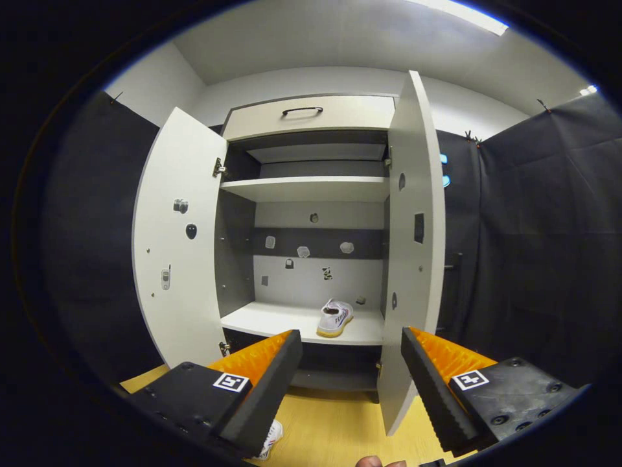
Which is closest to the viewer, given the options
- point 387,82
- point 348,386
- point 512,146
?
point 348,386

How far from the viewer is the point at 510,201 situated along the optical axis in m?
0.688

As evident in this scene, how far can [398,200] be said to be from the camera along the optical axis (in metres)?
0.375

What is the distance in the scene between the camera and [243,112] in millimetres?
539

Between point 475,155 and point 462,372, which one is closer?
point 462,372

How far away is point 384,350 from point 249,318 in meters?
0.416

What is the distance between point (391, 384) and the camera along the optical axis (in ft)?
0.936

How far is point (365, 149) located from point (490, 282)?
1.002 m

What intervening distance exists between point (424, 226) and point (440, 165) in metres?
0.088

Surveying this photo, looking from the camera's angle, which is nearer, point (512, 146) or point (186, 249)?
point (186, 249)

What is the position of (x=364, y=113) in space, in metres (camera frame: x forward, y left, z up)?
(0.485, -0.133, 0.389)

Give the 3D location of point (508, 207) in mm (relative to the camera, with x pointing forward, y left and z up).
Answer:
(703, -997, 168)

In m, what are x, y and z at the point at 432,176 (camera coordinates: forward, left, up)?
(0.201, -0.136, 0.076)

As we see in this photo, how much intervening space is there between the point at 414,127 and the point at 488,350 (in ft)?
4.063

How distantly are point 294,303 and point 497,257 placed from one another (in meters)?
1.047

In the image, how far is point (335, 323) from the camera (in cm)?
50.1

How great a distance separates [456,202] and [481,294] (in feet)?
2.064

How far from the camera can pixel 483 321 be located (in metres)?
0.748

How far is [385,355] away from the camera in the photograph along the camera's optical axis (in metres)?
0.388

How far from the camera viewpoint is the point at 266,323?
0.567m

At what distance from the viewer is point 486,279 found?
814 millimetres

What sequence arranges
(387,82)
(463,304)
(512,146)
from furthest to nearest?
(387,82) → (463,304) → (512,146)

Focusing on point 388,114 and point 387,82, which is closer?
point 388,114
